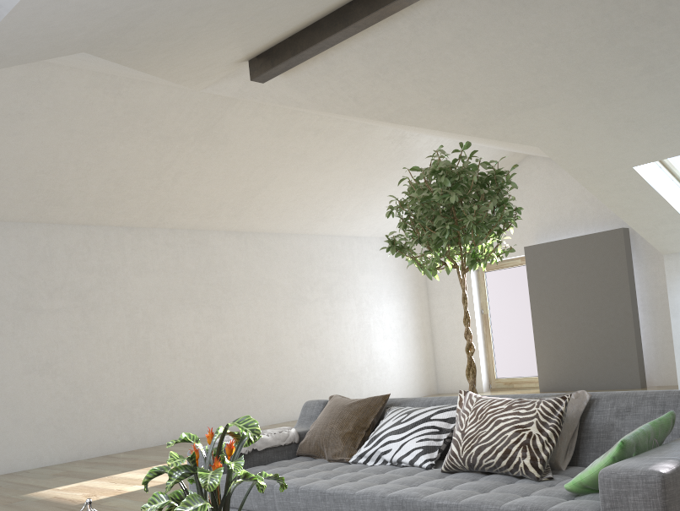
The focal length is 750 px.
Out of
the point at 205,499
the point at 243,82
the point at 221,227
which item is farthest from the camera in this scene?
the point at 221,227

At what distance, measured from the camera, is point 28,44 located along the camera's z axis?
376 centimetres

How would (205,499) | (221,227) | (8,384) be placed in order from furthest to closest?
(221,227) > (8,384) > (205,499)

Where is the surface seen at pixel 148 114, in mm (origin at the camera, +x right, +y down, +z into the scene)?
(-1934, -1409, 7773)

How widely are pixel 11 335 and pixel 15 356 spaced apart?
0.24m

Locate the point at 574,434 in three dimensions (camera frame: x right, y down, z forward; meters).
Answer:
(0.95, 0.73, 2.97)

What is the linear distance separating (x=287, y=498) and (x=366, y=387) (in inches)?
346

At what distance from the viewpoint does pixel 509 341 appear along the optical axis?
1231cm

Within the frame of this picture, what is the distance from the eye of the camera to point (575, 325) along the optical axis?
35.6 feet

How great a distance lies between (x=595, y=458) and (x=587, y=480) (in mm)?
578

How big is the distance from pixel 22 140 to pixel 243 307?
3.97 m

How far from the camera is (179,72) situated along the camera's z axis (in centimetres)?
619

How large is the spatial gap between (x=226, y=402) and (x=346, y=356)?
2.36 metres

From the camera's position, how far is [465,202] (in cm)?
391

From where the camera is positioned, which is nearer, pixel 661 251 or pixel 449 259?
pixel 449 259

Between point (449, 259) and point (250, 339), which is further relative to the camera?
point (250, 339)

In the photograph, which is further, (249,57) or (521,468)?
(249,57)

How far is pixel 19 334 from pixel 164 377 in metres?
1.87

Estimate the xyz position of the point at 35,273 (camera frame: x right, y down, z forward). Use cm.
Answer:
(-347, 21, 865)

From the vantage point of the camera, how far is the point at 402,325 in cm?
1273

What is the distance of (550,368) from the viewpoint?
1114 cm

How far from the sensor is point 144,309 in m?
9.50

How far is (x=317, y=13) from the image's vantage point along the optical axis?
6.03 meters
